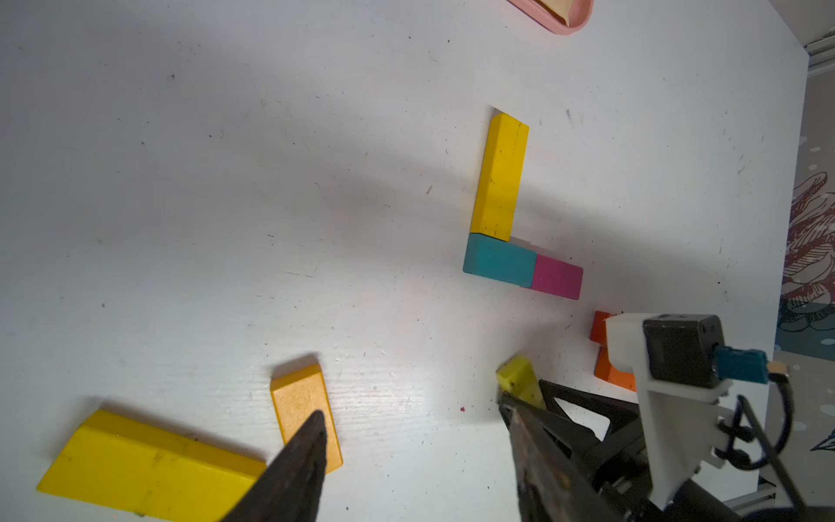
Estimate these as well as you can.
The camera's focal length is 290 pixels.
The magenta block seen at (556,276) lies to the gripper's right.
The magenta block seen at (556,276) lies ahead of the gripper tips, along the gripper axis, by 15.5 cm.
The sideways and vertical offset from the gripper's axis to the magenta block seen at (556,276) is 12.1 cm to the right and 4.0 cm down.
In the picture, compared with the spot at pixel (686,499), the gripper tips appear higher.
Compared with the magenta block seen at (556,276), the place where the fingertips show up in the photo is lower.
